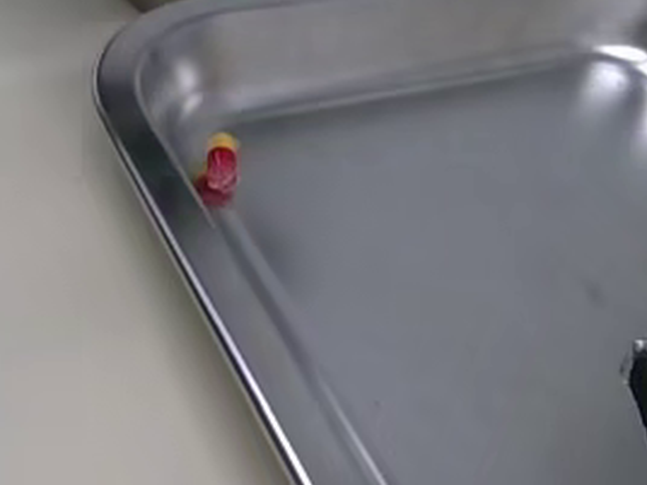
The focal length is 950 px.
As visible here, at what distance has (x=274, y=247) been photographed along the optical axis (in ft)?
0.737

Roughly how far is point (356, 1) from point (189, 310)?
0.400 ft

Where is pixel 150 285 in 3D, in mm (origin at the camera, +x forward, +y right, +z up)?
(210, -40, -10)

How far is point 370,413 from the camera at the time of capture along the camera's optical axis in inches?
7.54

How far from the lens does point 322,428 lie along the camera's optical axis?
0.165 metres

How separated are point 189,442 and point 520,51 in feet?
0.598

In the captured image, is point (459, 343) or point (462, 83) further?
point (462, 83)

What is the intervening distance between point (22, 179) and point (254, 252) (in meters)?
0.062

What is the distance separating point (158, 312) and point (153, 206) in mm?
24

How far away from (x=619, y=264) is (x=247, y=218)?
0.093 meters

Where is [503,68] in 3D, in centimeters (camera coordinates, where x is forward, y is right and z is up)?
(30.1, 5.4, 5.3)

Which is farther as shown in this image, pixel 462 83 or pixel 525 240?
pixel 462 83

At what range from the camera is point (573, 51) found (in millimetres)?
313

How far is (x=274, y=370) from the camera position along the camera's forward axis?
17.1 centimetres

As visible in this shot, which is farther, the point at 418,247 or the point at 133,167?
the point at 418,247

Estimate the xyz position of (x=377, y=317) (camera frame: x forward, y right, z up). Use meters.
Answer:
(0.214, 0.011, -0.017)

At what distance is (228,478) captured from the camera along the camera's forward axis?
174mm

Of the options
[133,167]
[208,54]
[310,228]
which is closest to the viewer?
[133,167]

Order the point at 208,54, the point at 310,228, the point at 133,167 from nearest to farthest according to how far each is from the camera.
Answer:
the point at 133,167, the point at 310,228, the point at 208,54

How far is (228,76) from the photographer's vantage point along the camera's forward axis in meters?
0.267

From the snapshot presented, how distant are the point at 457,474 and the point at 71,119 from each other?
14.0 cm

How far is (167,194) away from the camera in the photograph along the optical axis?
0.657 ft

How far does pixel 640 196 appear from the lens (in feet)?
0.864
